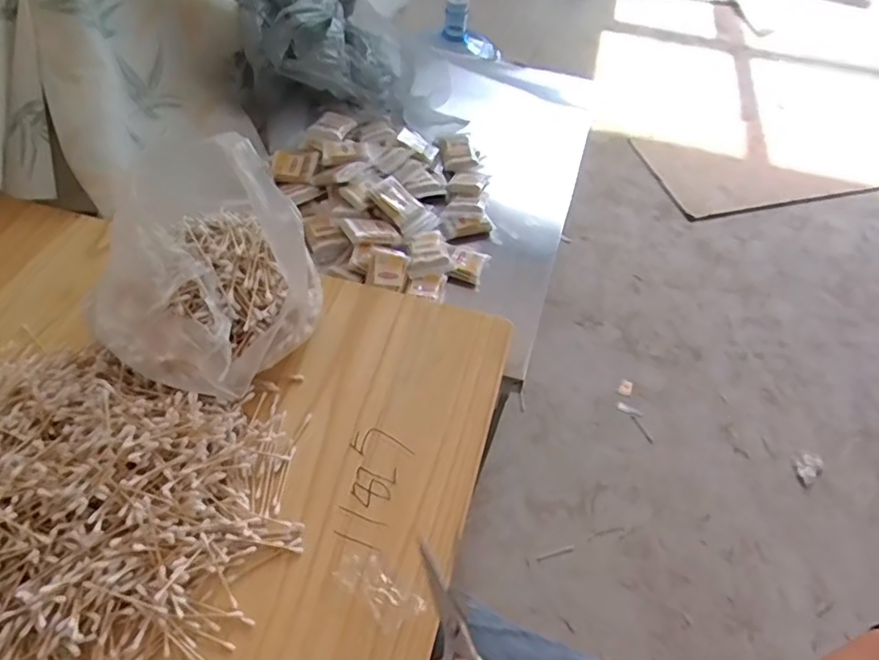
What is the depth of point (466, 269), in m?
0.830
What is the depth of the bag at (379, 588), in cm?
52.1
